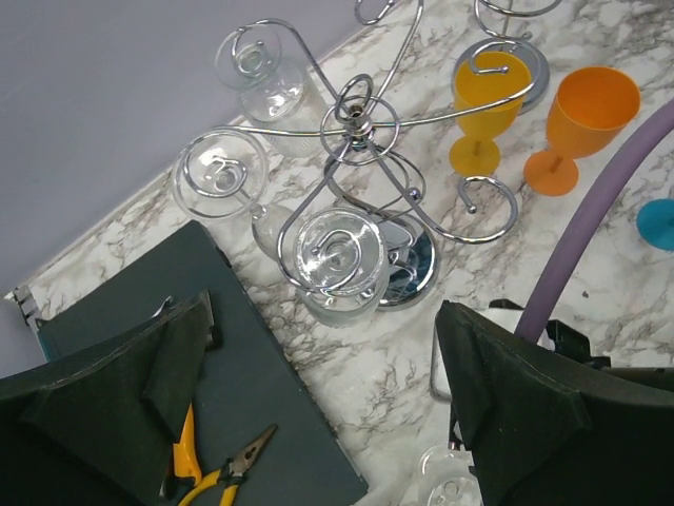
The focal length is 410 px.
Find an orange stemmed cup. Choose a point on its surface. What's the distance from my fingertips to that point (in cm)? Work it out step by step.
Where the fingertips would meet: at (321, 310), depth ~ 14.9 cm
Orange stemmed cup: at (597, 99), depth ~ 48.0 cm
Ahead = object depth - fingertip depth = 48.0 - 14.9 = 33.1 cm
Right of the fingertips ~ 30.9 cm
Down from the fingertips ~ -20.5 cm
Total distance = sqrt(ahead**2 + right**2 + down**2) = sqrt(33.1**2 + 30.9**2 + (-20.5)**2) = 49.7 cm
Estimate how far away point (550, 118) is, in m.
0.477
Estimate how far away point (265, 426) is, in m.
0.510
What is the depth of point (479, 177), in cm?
59.2
